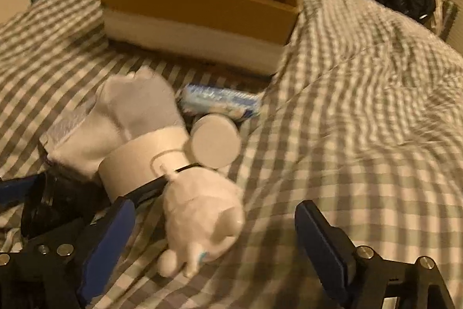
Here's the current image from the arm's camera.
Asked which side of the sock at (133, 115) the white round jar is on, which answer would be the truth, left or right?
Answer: right
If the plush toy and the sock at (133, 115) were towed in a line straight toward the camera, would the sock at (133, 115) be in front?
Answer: no
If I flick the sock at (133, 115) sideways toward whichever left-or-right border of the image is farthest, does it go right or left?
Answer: right
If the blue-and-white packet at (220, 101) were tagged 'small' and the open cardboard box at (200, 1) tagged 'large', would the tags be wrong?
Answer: no
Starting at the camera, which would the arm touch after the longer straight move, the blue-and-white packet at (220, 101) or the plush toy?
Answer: the blue-and-white packet
